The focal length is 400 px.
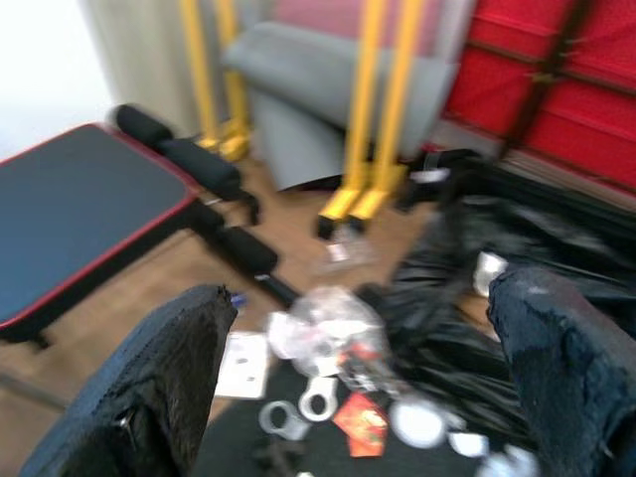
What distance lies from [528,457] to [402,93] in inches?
31.90

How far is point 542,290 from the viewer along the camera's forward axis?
83 millimetres

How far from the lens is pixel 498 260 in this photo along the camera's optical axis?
895 millimetres

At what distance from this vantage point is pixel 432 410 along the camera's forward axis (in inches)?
31.25

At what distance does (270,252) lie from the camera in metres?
0.82

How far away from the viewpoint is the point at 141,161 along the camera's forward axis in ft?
2.00

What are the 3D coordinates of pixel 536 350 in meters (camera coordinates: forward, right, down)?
(0.081, 0.043, 0.023)

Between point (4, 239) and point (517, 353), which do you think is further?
point (4, 239)

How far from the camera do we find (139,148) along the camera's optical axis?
638 millimetres

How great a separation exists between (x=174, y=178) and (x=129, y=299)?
0.55m

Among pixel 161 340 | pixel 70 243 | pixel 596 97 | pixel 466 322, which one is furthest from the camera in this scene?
pixel 596 97

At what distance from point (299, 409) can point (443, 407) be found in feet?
0.94

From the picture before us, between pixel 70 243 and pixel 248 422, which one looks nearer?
pixel 70 243

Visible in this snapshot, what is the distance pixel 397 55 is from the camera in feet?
3.11

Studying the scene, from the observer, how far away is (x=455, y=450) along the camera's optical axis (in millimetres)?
782

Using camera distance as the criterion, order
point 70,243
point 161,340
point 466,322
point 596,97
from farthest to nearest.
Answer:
point 596,97
point 466,322
point 70,243
point 161,340

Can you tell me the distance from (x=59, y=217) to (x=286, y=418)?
0.56m

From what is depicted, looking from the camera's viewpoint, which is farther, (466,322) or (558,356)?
(466,322)

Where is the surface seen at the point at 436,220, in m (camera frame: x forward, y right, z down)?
(0.860, 0.249, -0.031)

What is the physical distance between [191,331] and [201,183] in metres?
0.54

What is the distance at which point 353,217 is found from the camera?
3.803ft

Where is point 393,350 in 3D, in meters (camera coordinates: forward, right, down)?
(0.782, 0.142, 0.224)

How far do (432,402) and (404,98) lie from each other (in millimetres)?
744
